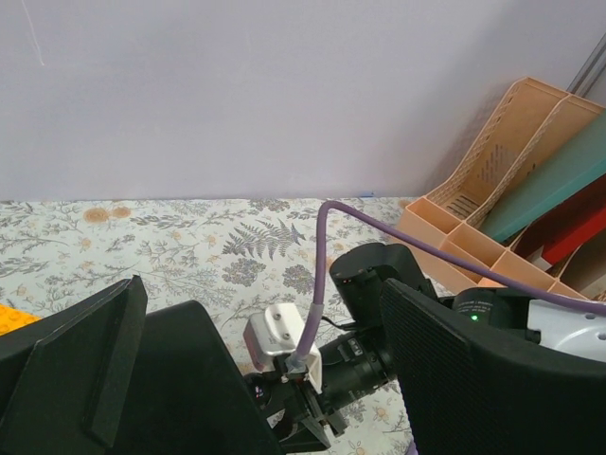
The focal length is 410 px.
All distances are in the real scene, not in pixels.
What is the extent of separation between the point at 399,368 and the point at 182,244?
1.844 ft

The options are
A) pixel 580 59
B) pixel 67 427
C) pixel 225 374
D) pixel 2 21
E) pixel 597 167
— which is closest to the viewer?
pixel 67 427

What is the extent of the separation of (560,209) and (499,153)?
208 millimetres

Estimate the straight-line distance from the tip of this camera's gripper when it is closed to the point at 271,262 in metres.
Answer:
0.518

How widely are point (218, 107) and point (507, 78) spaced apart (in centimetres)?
54.3

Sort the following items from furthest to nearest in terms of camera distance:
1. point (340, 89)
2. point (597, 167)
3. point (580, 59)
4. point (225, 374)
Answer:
1. point (580, 59)
2. point (340, 89)
3. point (597, 167)
4. point (225, 374)

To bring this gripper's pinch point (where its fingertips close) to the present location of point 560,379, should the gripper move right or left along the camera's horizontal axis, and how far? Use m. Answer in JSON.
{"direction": "right", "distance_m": 0.052}

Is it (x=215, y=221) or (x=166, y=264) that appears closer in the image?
(x=166, y=264)

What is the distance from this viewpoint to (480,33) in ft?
2.310

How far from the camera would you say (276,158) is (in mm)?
742

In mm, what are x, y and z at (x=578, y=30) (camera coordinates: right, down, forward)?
(487, -350, 770)

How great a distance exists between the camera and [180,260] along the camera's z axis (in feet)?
2.026

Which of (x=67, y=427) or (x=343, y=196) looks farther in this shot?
(x=343, y=196)

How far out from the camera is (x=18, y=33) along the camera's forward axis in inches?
18.68

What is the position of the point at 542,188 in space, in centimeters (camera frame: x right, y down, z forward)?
(38.3, -6.3, 69.0)

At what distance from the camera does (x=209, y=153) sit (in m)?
0.687

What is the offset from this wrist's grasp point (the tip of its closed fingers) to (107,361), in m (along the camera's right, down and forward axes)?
(-0.038, 0.017, -0.040)

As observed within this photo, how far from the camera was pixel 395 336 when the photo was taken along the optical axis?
0.132m

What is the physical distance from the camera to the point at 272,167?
75.3cm

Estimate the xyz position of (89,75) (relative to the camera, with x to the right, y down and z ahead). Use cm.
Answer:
(-29.5, -21.0, 53.6)

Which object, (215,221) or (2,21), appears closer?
(2,21)

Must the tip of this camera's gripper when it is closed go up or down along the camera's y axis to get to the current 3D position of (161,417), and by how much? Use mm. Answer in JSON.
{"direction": "down", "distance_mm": 109}

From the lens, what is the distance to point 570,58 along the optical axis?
2.655 ft

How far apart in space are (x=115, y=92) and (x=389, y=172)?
1.795 feet

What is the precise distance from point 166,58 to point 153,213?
256 millimetres

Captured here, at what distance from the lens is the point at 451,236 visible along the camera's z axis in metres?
0.699
